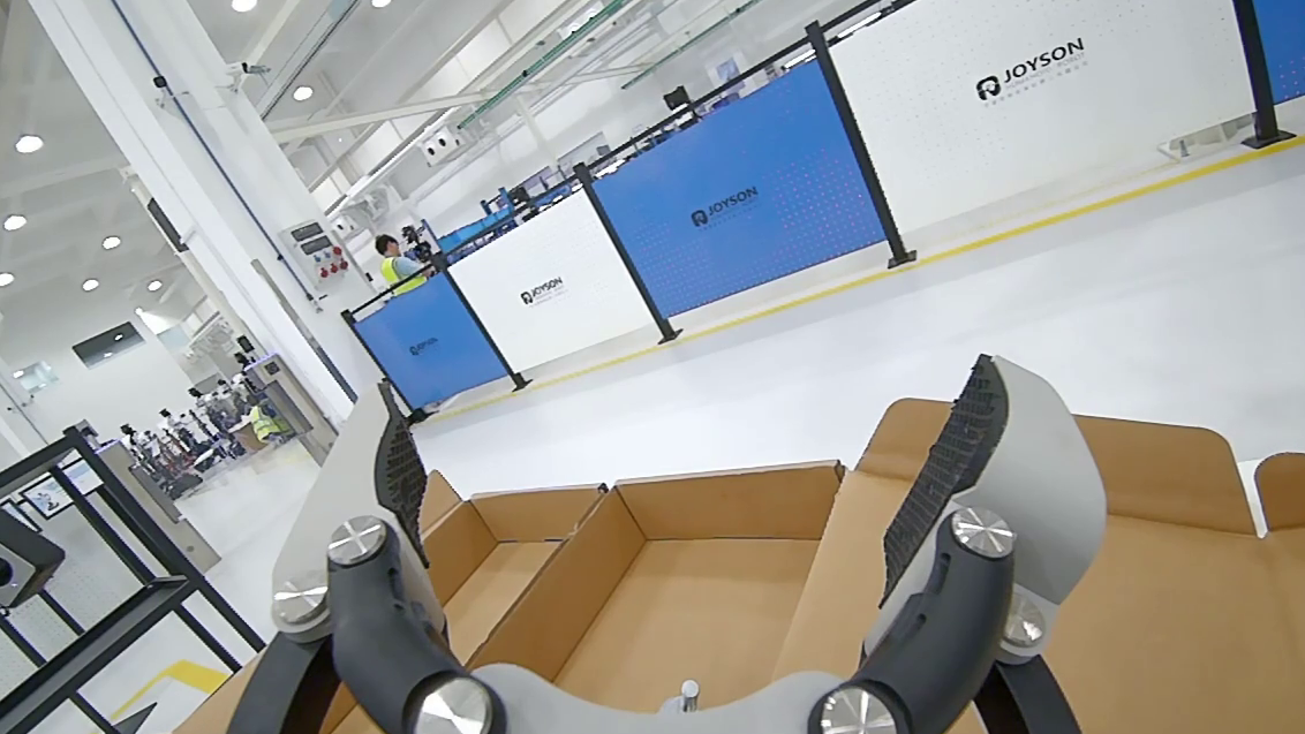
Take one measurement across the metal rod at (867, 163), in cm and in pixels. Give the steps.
True size ≈ 108.7 cm
Edges: (816, 22), (903, 263)
Size in pixels = √((903 - 816)² + (263 - 22)²) = 256 px
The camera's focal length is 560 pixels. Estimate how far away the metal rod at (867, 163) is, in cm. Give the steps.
Distance from the camera = focal length × true size / size in pixels = 560 × 108.7 / 256 = 237.8 cm
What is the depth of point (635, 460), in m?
2.059
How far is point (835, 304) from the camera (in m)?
2.517
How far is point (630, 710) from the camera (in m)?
0.350
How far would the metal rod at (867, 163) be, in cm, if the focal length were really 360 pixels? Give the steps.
Distance from the camera = focal length × true size / size in pixels = 360 × 108.7 / 256 = 152.9 cm
